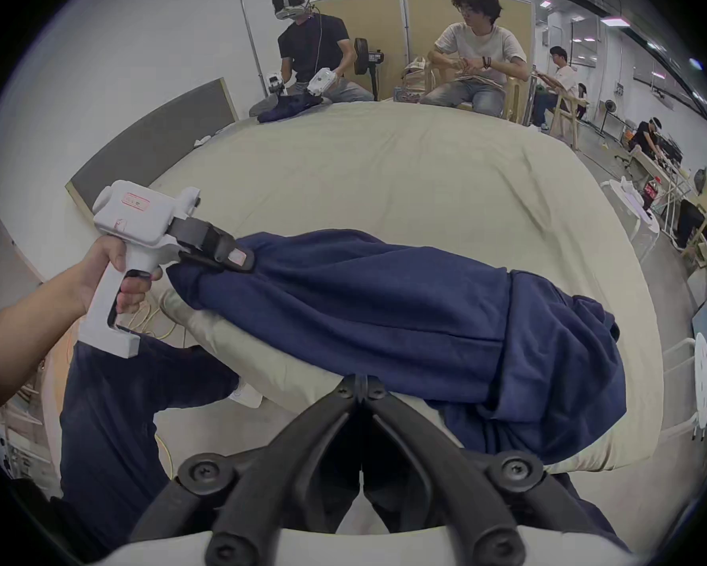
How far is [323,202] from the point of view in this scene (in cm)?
39.0

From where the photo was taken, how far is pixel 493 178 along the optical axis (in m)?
0.382

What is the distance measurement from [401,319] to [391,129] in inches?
24.87

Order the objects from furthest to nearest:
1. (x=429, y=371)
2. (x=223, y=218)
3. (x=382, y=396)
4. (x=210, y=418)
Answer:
(x=210, y=418) > (x=223, y=218) > (x=429, y=371) > (x=382, y=396)

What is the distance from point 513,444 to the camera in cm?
13.8

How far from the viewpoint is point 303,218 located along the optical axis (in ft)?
1.215

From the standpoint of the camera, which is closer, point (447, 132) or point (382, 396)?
point (382, 396)

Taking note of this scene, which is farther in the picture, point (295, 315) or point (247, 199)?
point (247, 199)

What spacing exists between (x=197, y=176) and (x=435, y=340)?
0.925m

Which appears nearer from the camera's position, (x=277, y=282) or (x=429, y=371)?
(x=429, y=371)

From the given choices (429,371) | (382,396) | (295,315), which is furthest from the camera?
(295,315)

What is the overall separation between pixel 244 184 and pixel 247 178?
1.13 inches

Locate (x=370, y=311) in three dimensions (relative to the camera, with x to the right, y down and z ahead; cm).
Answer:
(1.7, 2.8, 22.3)

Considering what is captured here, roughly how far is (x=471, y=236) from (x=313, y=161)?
0.419 metres

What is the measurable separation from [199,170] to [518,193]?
104.3 cm

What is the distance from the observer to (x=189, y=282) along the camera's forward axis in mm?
264

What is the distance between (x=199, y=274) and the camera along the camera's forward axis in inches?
10.42

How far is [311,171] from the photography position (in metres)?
0.471

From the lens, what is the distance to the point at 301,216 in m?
0.376

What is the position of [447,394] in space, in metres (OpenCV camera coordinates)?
(0.085, 0.102, 0.178)

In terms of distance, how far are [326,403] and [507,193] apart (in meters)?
0.468

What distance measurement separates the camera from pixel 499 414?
144mm

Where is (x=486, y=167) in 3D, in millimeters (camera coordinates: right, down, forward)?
(300, -264, 413)
